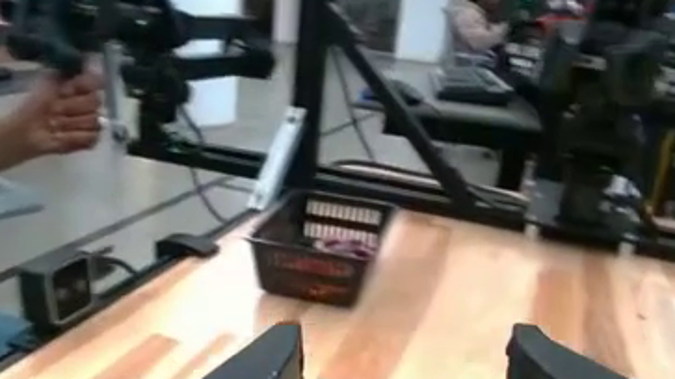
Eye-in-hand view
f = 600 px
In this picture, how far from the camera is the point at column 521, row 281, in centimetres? Around 59.7 cm.
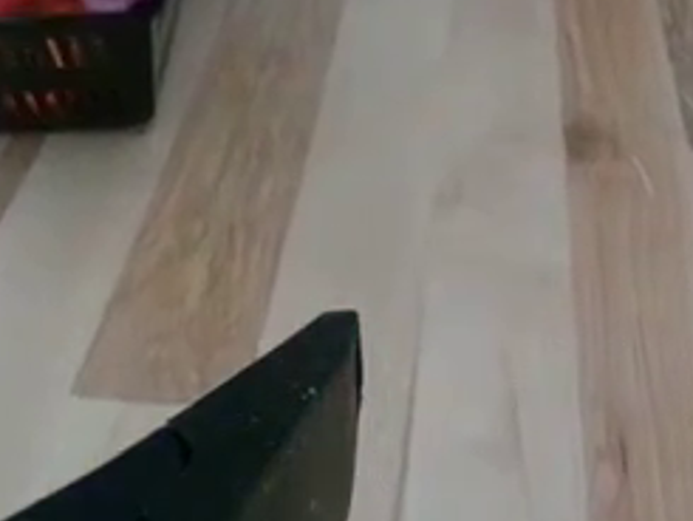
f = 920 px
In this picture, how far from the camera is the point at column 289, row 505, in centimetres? Around 7.8 cm.
